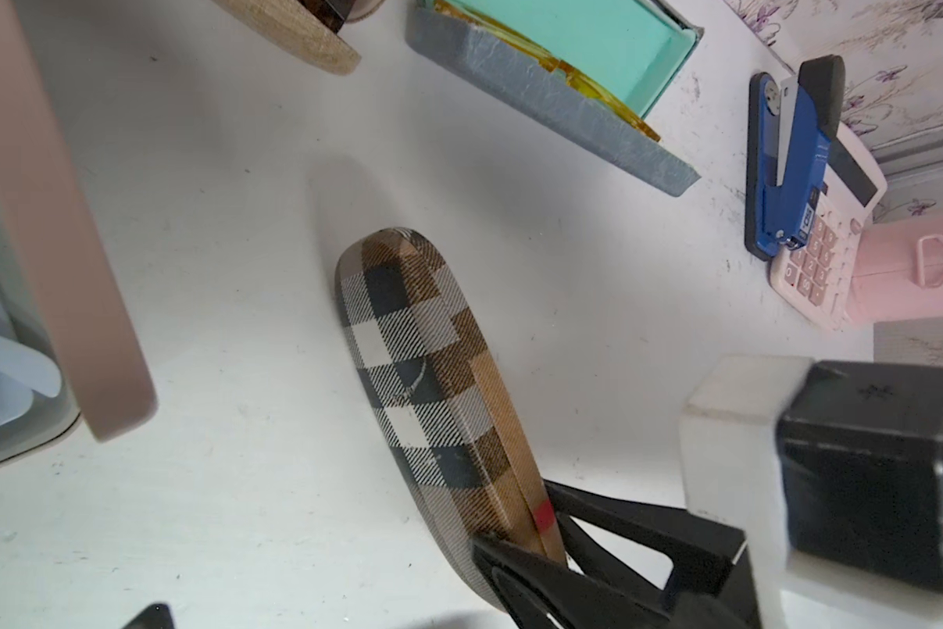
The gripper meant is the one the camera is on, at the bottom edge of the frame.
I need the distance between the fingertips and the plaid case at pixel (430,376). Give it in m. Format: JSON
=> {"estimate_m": 0.101}
